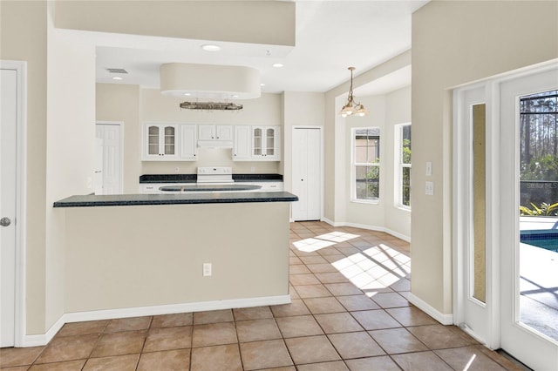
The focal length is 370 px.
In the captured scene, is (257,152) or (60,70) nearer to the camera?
(60,70)

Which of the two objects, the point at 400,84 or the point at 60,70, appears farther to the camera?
the point at 400,84

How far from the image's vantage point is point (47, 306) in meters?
2.71

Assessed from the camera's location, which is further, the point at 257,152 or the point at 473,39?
the point at 257,152

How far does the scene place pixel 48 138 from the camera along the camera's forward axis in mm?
2652

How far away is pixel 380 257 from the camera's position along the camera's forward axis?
16.7 ft

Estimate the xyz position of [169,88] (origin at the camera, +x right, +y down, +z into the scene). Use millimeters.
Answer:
(-1569, -1394, 5359)

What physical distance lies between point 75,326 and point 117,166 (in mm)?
4347

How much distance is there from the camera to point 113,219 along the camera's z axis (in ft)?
10.1

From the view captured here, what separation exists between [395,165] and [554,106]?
171 inches

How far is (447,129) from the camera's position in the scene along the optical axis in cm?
298

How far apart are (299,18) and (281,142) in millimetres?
4137

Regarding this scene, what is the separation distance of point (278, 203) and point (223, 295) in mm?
953

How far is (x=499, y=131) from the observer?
257 centimetres

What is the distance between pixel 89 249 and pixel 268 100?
5465 mm

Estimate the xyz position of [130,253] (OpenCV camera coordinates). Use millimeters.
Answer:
(-1239, 570, 3115)

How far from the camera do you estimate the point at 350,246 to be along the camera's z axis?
18.7 ft

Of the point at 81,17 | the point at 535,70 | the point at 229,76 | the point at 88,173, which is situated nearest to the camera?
the point at 535,70

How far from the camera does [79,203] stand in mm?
2871

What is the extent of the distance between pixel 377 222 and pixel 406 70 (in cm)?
297

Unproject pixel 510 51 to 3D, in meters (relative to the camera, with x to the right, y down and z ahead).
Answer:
(1.45, -0.84, 2.33)

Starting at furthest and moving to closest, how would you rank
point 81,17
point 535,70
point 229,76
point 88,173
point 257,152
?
point 257,152 > point 229,76 > point 88,173 > point 81,17 > point 535,70

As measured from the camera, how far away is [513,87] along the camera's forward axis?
2.45 m
